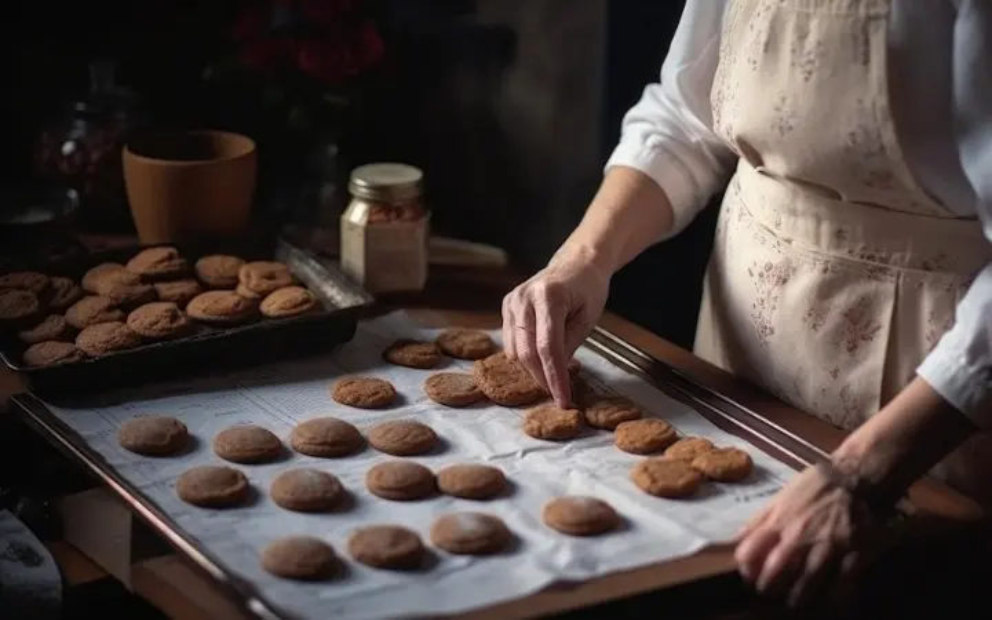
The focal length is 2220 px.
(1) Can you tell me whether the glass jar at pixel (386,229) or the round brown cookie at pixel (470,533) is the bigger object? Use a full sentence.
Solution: Comparing the real dimensions of the glass jar at pixel (386,229) and the round brown cookie at pixel (470,533), the bigger is the glass jar.
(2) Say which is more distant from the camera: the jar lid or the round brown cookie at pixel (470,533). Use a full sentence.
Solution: In terms of distance to the camera, between the jar lid and the round brown cookie at pixel (470,533) the larger belongs to the jar lid.
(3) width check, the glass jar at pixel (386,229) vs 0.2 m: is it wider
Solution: No.
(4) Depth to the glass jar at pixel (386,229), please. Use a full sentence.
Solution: The glass jar at pixel (386,229) sits 2.06 m from the camera.
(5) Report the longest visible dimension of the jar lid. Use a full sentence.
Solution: Measured end to end, the jar lid is approximately 0.07 m.
